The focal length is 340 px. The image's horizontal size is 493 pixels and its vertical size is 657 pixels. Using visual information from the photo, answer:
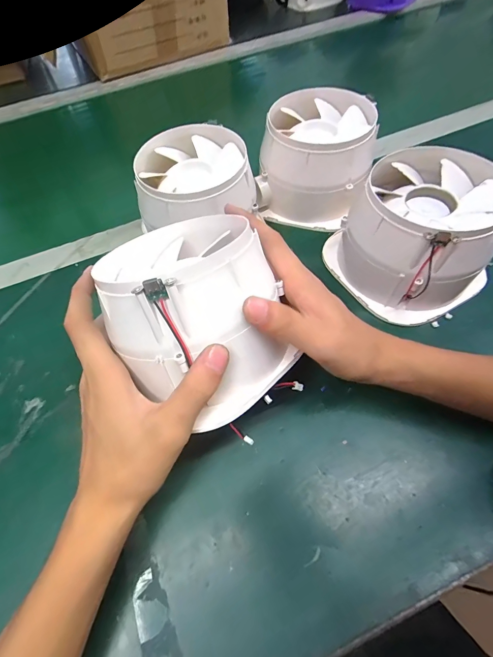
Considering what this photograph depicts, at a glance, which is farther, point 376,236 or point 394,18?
point 394,18

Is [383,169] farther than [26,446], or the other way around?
[383,169]

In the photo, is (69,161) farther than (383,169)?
Yes

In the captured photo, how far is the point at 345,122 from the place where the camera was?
369mm

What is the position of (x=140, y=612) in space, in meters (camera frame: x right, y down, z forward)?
(-0.071, 0.185, 0.227)

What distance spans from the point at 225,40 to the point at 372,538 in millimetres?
858

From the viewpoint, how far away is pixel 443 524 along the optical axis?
250mm

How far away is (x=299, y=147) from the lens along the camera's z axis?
334 millimetres

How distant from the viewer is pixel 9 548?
249 millimetres

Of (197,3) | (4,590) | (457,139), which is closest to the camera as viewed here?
(4,590)

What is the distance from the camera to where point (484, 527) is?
25.1cm

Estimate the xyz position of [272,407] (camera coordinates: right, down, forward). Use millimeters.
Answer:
(21, 65, 291)

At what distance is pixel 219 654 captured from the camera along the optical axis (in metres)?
0.22

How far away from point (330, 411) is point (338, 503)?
67mm

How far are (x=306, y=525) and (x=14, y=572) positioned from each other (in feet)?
0.71

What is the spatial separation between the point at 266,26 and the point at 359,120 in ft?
2.32

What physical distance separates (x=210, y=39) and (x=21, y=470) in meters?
0.80

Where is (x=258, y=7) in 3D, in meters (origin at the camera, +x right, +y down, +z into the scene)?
(0.029, -0.801, 0.795)

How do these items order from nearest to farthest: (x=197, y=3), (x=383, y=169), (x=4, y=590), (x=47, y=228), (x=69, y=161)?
(x=4, y=590), (x=383, y=169), (x=197, y=3), (x=69, y=161), (x=47, y=228)

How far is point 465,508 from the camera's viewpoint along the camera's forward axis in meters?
0.26

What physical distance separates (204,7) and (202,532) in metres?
0.83

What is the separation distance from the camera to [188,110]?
0.69 meters

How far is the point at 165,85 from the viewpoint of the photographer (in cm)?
64.9
